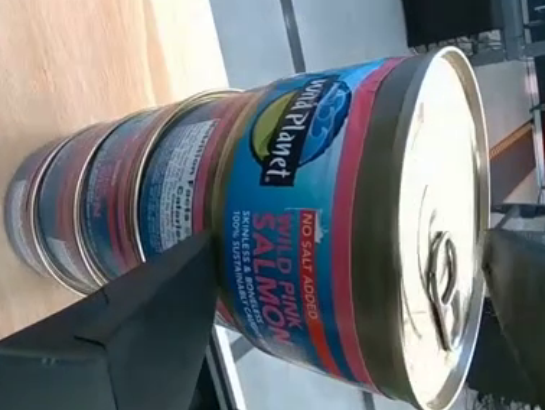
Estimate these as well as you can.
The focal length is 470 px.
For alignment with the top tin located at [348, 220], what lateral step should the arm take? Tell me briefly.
About 0.004m left.

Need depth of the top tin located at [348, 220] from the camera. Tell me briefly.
Around 0.094m.

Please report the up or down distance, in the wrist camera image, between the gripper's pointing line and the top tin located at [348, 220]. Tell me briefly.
Shift 0.013m up to line up.

